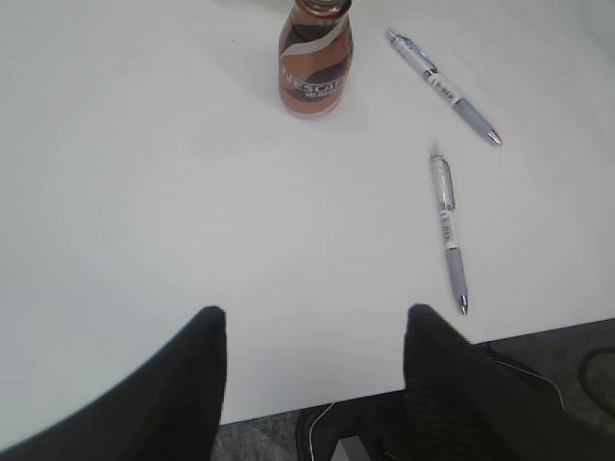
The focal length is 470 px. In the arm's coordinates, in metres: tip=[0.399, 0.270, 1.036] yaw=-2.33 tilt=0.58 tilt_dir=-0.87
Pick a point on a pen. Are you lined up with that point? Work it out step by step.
Pen: pixel (402, 43)
Going straight down, the gripper lands at: (288, 322)
Gap right in the picture: about 0.101 m
Gap up in the picture: about 0.255 m
Picture right, in the arm's axes = (cos(yaw), sin(yaw)) = (cos(-2.33), sin(-2.33)) = (-0.688, -0.725)
Picture up, in the arm's axes = (-sin(yaw), cos(yaw)) = (0.725, -0.688)
Move = gap right * picture right + gap up * picture up = 0.101 * (-0.688, -0.725) + 0.255 * (0.725, -0.688) = (0.115, -0.249) m
Goal = tip + move = (0.399, 0.270) + (0.115, -0.249) = (0.514, 0.021) m
Distance to move = sqrt(0.115^2 + (-0.249)^2) = 0.274 m
Lined up (within 0.02 m)? 0.274 >= 0.02, so no
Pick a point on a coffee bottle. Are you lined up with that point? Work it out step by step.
Coffee bottle: pixel (317, 36)
Going straight down, the gripper lands at: (288, 322)
Gap right in the picture: about 0.013 m
Gap up in the picture: about 0.188 m
Picture right, in the arm's axes = (cos(yaw), sin(yaw)) = (cos(-2.33), sin(-2.33)) = (-0.688, -0.725)
Picture up, in the arm's axes = (-sin(yaw), cos(yaw)) = (0.725, -0.688)
Move = gap right * picture right + gap up * picture up = 0.013 * (-0.688, -0.725) + 0.188 * (0.725, -0.688) = (0.127, -0.139) m
Goal = tip + move = (0.399, 0.270) + (0.127, -0.139) = (0.526, 0.131) m
Distance to move = sqrt(0.127^2 + (-0.139)^2) = 0.188 m
Lined up (within 0.02 m)? 0.188 >= 0.02, so no
